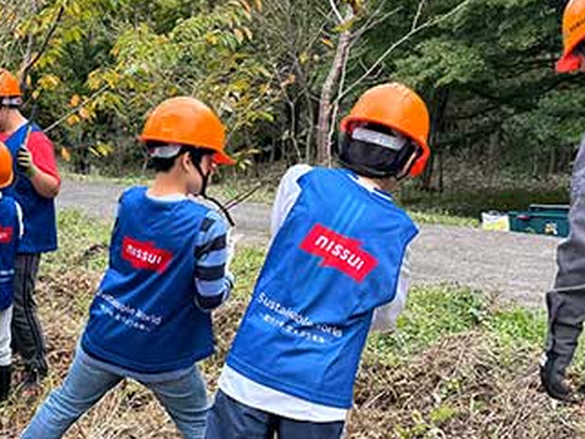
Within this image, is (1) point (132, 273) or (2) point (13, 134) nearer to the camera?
(1) point (132, 273)

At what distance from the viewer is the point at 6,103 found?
4.18 meters

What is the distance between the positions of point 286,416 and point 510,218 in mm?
12714

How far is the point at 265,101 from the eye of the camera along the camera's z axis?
5.69 metres

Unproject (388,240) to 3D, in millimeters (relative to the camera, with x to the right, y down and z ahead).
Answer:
(278, 61, 2509)

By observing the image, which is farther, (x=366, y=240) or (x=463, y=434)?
(x=463, y=434)

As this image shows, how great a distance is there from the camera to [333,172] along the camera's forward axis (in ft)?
8.42

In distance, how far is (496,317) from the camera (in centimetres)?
597

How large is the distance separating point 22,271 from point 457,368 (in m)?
2.37

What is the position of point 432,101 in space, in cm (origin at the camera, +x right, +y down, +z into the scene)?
(338, -285, 2094)

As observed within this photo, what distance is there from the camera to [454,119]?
2217 centimetres

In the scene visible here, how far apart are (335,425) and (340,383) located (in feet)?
0.42

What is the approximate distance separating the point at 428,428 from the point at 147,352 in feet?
5.50

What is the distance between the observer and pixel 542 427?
13.2 ft

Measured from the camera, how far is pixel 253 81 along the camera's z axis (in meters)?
6.24

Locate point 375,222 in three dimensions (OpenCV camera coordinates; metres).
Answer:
(0.24, 0.01, 2.49)

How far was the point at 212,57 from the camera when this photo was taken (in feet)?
21.1

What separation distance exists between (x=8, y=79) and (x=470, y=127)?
18903 mm

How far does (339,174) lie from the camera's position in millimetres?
2558

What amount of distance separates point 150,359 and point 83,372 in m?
0.28

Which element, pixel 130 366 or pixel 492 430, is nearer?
pixel 130 366

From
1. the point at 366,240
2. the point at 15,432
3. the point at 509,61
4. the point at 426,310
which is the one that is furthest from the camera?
the point at 509,61

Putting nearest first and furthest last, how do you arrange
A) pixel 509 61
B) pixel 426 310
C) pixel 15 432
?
pixel 15 432 → pixel 426 310 → pixel 509 61
